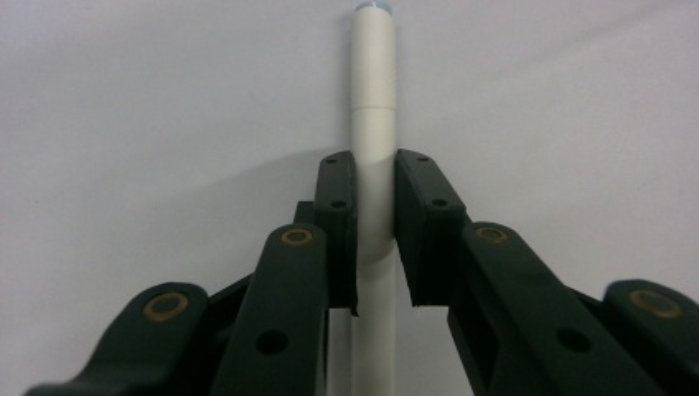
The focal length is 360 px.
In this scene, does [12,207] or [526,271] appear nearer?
[526,271]

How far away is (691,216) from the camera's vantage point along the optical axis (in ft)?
0.386

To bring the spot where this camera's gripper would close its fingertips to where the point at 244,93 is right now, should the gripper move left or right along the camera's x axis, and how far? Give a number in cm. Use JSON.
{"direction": "left", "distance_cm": 3.6}

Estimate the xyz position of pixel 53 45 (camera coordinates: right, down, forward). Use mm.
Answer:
(-86, -45, 104)

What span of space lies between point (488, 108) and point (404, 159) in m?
0.038

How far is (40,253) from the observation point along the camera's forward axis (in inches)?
4.22

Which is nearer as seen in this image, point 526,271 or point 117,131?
point 526,271

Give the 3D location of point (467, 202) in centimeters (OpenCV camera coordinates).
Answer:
(3.7, 0.1, 11.3)

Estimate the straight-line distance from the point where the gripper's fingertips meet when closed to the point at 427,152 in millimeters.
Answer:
22

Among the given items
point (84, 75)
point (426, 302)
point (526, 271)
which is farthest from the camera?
point (84, 75)

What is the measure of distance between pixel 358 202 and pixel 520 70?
67 millimetres

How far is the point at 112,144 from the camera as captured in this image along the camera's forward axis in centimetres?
10.6

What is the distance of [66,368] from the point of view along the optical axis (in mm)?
110

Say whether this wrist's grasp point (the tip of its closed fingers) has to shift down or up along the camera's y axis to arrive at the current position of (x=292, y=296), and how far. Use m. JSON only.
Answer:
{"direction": "down", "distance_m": 0.020}

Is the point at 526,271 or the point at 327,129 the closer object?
the point at 526,271

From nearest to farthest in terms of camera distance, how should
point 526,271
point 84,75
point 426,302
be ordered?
point 526,271 → point 426,302 → point 84,75

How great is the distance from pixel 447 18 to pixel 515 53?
0.024 m

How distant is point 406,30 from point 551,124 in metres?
0.055

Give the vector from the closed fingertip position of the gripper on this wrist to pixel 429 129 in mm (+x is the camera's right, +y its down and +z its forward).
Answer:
(20, -17, 3)

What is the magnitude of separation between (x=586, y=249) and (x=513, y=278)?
0.243 feet

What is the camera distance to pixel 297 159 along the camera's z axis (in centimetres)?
11.0

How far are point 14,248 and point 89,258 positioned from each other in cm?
2.2

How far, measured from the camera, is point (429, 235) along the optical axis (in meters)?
0.075

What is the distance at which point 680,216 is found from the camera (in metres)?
0.117

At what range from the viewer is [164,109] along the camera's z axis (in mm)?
106

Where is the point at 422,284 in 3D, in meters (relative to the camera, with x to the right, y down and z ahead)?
(0.017, 0.019, 0.081)

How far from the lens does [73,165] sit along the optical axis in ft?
0.348
